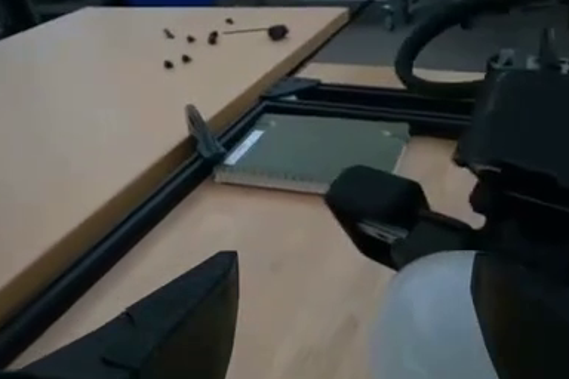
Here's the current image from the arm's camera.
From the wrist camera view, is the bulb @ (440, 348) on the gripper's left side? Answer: No
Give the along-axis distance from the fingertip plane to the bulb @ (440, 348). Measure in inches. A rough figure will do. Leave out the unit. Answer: 1
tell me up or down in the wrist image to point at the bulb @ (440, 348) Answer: down
